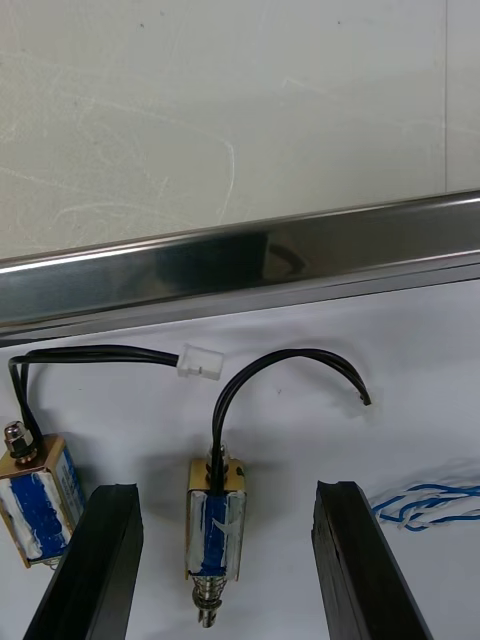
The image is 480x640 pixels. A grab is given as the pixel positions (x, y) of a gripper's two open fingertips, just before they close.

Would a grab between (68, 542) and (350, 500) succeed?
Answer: No

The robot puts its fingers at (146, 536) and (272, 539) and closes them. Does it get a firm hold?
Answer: Yes

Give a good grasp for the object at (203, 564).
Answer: [[146, 518], [276, 526]]

